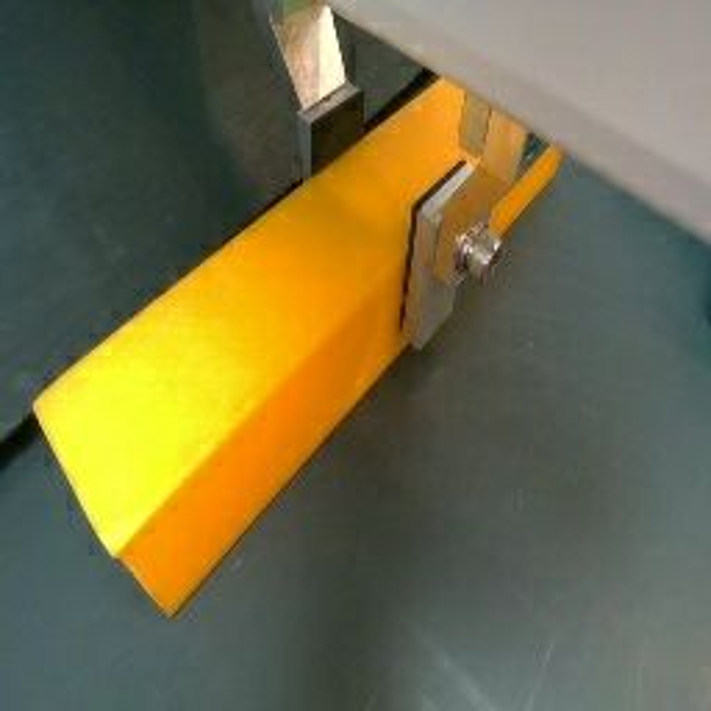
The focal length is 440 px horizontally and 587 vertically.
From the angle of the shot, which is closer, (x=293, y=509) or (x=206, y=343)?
(x=206, y=343)

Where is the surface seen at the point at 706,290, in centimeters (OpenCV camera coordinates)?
(13.7, -2.0, 16.4)

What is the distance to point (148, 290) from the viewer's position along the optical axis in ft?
0.48

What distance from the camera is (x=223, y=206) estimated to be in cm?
16.2

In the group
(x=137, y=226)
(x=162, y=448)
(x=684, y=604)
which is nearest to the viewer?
(x=162, y=448)

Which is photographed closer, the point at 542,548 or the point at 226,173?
the point at 542,548

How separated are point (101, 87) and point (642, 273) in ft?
0.66

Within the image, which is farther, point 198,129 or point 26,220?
point 198,129

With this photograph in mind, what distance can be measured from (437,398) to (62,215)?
12.5 centimetres

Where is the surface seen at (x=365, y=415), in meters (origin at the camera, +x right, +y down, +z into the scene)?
(0.006, 0.013, 0.138)

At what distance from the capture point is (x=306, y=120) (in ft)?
0.40

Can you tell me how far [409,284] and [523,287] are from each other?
0.225 ft

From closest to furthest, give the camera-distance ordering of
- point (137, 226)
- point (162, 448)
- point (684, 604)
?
point (162, 448) → point (684, 604) → point (137, 226)

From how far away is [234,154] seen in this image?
16.4 centimetres

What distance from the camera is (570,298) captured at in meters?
0.16

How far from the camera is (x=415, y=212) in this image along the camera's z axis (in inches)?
4.17

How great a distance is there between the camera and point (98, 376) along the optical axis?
0.10 meters

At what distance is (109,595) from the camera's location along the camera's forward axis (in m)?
0.11

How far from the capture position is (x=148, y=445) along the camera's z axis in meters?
0.09

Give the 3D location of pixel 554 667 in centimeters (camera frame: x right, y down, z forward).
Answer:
(5.1, 5.7, 10.6)

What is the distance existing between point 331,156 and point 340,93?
14 millimetres

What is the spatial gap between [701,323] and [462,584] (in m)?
0.12

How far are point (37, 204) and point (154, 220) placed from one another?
0.03 meters
